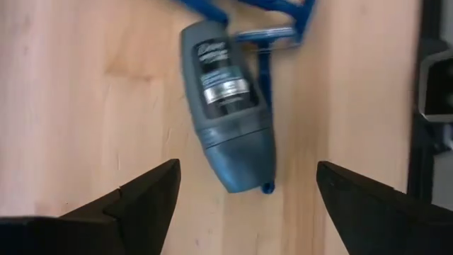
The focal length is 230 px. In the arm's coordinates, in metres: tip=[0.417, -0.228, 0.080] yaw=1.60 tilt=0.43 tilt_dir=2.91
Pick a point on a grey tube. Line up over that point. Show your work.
Grey tube: at (226, 106)
Going straight down, the gripper lands at: (240, 165)
Gap right in the picture ~ -0.008 m
Gap up in the picture ~ 0.035 m
Picture right, in the arm's axes = (cos(yaw), sin(yaw)) = (cos(1.60), sin(1.60)) = (-0.029, 1.000)
Picture up, in the arm's axes = (-sin(yaw), cos(yaw)) = (-1.000, -0.029)
Move = gap right * picture right + gap up * picture up = -0.008 * (-0.029, 1.000) + 0.035 * (-1.000, -0.029) = (-0.035, -0.009) m
Target = tip + move = (0.417, -0.228) + (-0.035, -0.009) = (0.382, -0.237) m
Distance to move = sqrt((-0.035)**2 + (-0.009)**2) = 0.036 m
Lined up before the move (within 0.02 m)? 0.036 >= 0.02, so no
